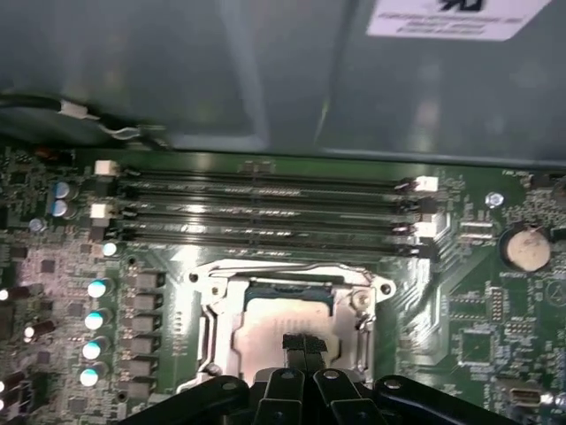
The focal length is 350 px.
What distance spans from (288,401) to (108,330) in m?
0.122

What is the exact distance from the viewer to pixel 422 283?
17.3 cm

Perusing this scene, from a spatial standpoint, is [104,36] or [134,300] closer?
[104,36]

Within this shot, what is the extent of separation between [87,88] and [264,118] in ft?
0.205

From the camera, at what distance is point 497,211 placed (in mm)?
174

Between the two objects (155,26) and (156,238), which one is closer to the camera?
(155,26)

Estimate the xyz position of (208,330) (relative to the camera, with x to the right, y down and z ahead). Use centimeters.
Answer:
(-3.6, 5.5, 16.9)

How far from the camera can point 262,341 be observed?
16.6 cm

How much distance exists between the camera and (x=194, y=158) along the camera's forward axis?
0.179 meters

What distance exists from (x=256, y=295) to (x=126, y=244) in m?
0.072

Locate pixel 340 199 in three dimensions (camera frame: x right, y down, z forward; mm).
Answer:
(28, -9, 174)

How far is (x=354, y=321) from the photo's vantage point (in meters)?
0.166

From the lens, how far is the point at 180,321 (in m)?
0.174

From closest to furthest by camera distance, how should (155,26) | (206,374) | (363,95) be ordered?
(155,26), (363,95), (206,374)

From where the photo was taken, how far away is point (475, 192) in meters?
0.175

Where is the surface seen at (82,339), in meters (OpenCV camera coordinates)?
(-0.101, 0.062, 0.175)

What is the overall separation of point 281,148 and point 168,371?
12.4cm

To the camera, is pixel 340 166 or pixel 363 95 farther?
pixel 340 166

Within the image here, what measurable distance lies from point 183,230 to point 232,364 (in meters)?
0.069

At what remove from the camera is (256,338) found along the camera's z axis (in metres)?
0.166

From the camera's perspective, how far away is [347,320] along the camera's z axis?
0.166m

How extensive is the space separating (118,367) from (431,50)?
18.8 cm

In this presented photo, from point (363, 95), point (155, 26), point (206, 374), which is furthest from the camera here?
point (206, 374)
